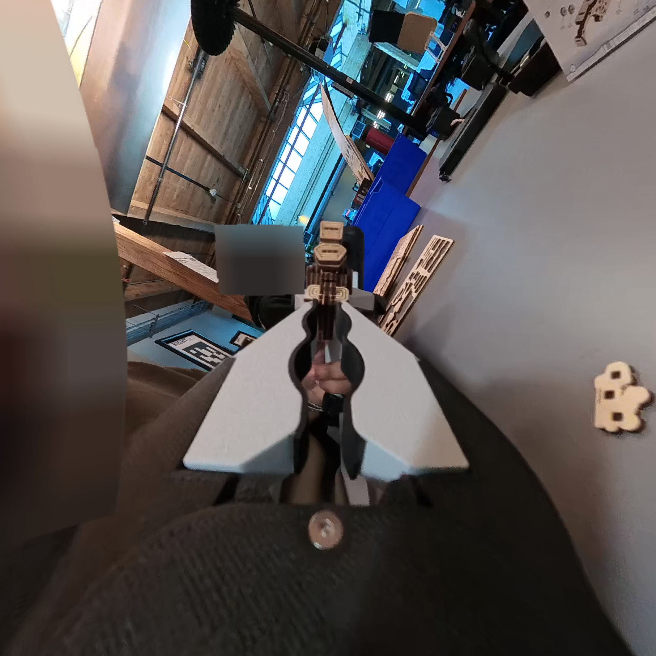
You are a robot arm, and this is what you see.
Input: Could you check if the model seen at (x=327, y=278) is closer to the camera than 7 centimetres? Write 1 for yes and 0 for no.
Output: 0
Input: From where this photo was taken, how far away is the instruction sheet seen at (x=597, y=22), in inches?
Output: 8.5 inches or so.
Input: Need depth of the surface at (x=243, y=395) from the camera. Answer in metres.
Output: The depth is 0.081 metres.
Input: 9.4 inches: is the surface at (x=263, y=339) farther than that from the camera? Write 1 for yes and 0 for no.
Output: 0
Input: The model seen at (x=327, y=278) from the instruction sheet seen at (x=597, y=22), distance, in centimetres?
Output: roughly 28.6 centimetres
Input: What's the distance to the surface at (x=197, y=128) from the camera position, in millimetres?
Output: Somewhere near 3825 millimetres.
